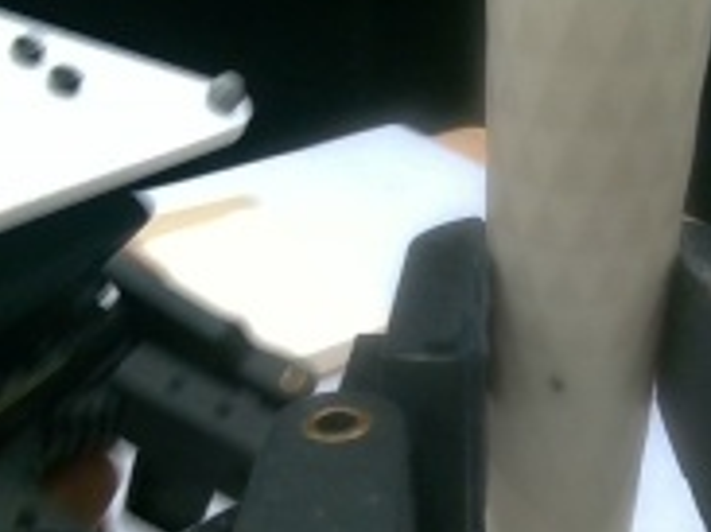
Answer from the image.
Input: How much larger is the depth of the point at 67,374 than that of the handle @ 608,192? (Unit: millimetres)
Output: Approximately 84 millimetres
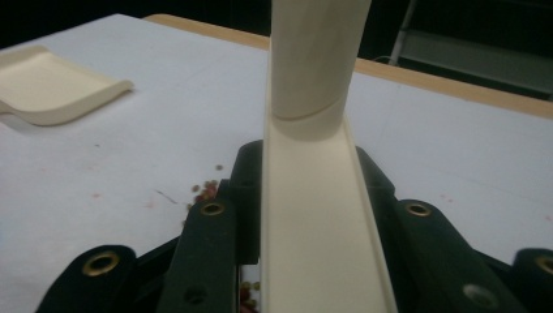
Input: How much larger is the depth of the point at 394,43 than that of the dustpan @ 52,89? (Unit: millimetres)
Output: Approximately 1201 millimetres
